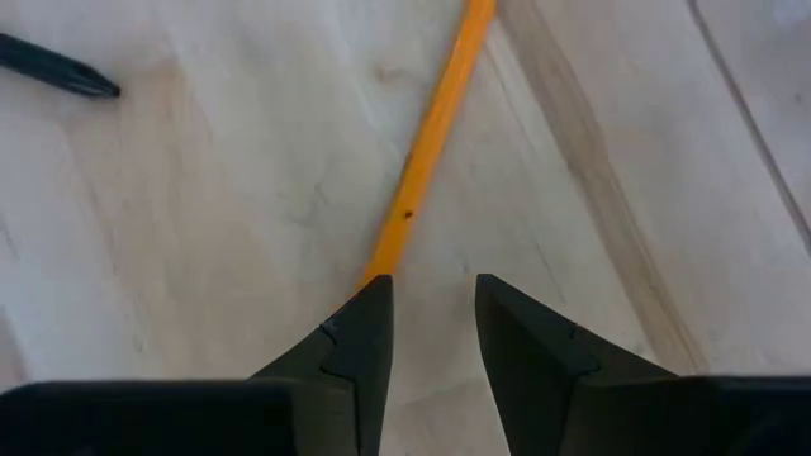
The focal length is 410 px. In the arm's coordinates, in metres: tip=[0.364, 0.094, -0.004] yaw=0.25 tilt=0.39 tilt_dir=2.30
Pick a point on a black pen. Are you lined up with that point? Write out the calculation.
Black pen: pixel (29, 58)
Spot straight below the gripper: (445, 295)
Gap right in the image: about -0.124 m
Gap up in the image: about 0.069 m
Image right, in the arm's axes = (cos(yaw), sin(yaw)) = (cos(0.25), sin(0.25)) = (0.969, 0.247)
Image up, in the arm's axes = (-sin(yaw), cos(yaw)) = (-0.247, 0.969)
Move = gap right * image right + gap up * image up = -0.124 * (0.969, 0.247) + 0.069 * (-0.247, 0.969) = (-0.137, 0.036) m
Target = tip + move = (0.364, 0.094) + (-0.137, 0.036) = (0.227, 0.130) m
Length of the move = sqrt((-0.137)^2 + 0.036^2) = 0.142 m
Lined up (within 0.02 m)? 0.142 >= 0.02, so no
